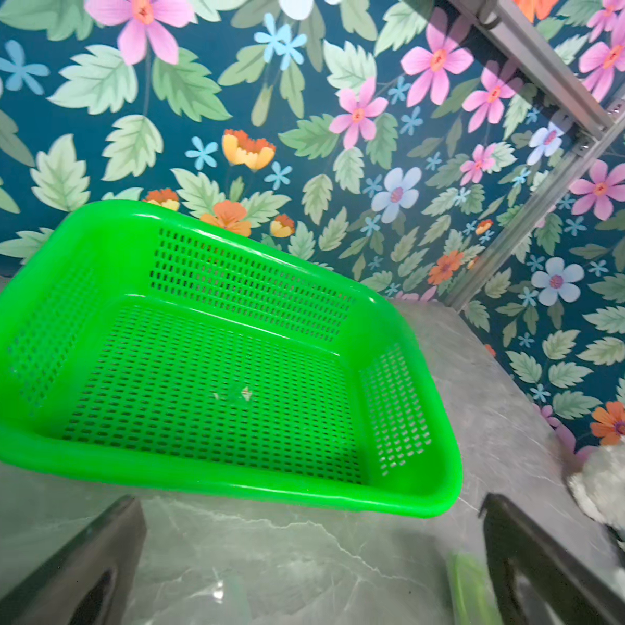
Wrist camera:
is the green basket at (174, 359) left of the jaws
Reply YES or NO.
YES
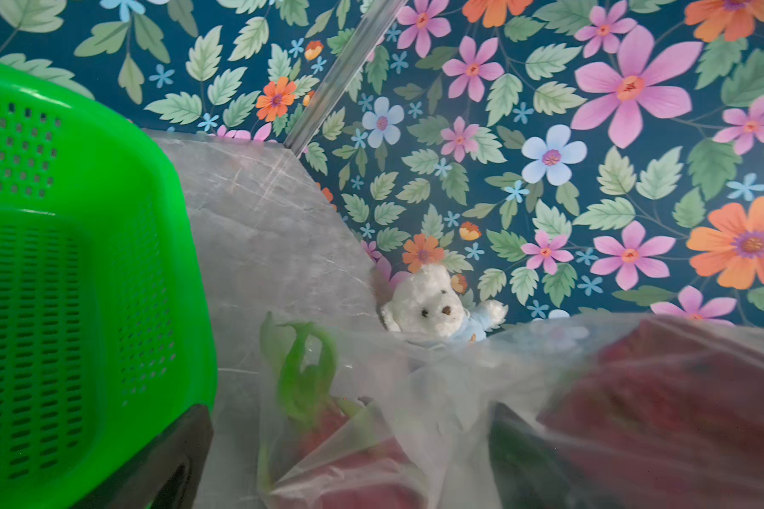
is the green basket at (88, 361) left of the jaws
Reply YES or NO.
YES
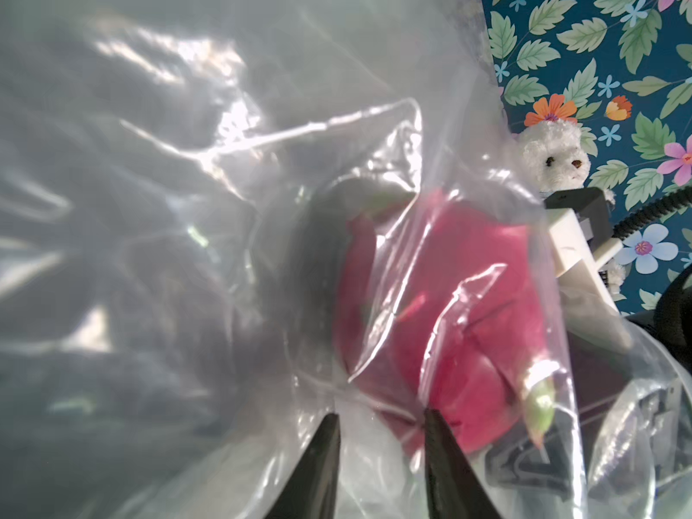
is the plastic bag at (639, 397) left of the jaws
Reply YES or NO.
NO
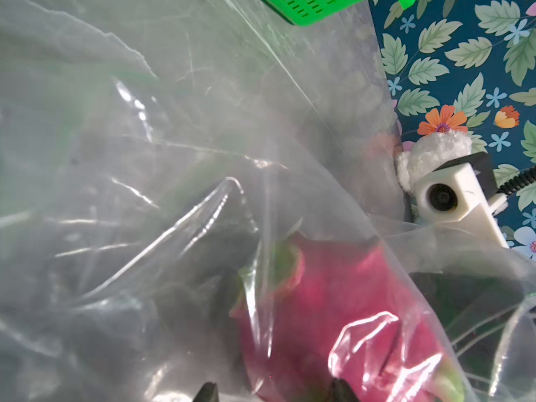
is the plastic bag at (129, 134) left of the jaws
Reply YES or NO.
YES
